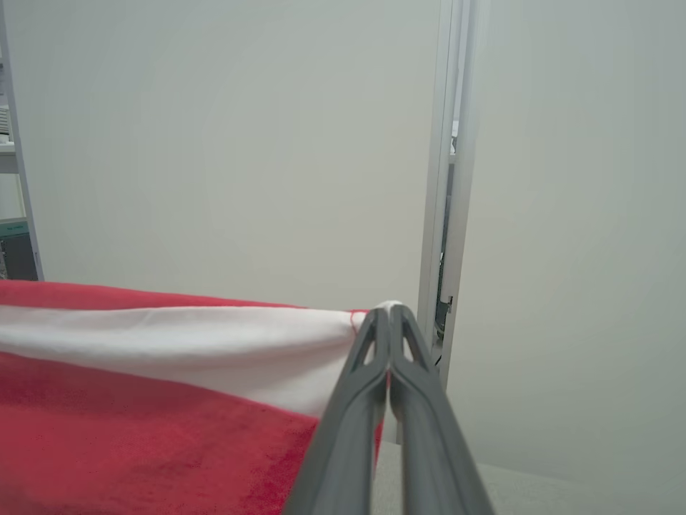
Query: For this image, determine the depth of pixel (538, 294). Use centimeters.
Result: 59.4 centimeters
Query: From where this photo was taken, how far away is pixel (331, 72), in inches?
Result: 24.5 inches
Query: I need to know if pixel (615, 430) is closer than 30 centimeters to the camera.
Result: no
